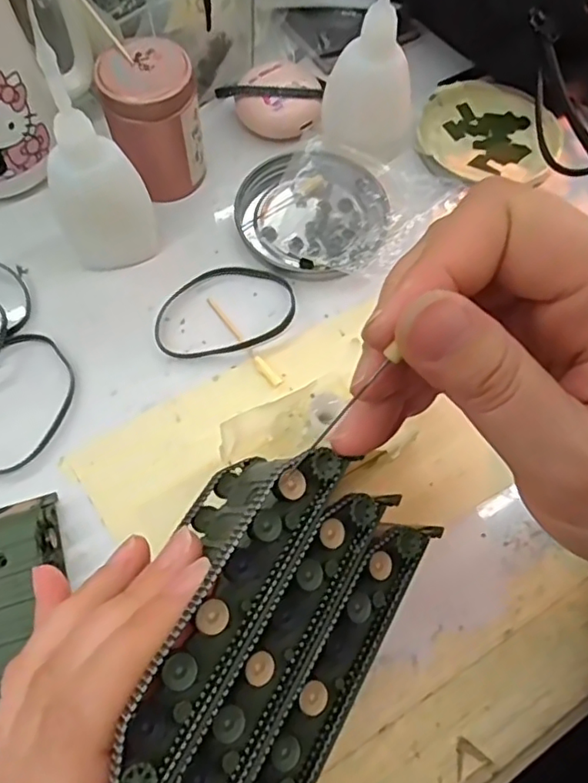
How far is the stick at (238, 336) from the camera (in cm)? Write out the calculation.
Endpoints: (206, 300), (279, 386)
Real size ~ 5.4 cm
Size in the image = sqrt((279 - 206)**2 + (386 - 300)**2) = 113 px
Focal length ~ 600 px
Distance = focal length * real size / size in the image = 600 * 5.4 / 113 = 28.7 cm
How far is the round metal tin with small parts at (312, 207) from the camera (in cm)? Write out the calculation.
Endpoints: (234, 215), (391, 215)
Real size ~ 8.2 cm
Size in the image = 391 - 234 = 157 px
Distance = focal length * real size / size in the image = 600 * 8.2 / 157 = 31.3 cm
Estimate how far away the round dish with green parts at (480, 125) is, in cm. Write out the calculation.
Endpoints: (416, 133), (563, 134)
Real size ~ 8.5 cm
Size in the image = sqrt((563 - 416)**2 + (134 - 133)**2) = 147 px
Distance = focal length * real size / size in the image = 600 * 8.5 / 147 = 34.7 cm
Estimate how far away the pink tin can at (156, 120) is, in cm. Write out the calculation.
Endpoints: (132, 37), (186, 197)
Real size ~ 8.5 cm
Size in the image = sqrt((186 - 132)**2 + (197 - 37)**2) = 169 px
Distance = focal length * real size / size in the image = 600 * 8.5 / 169 = 30.2 cm
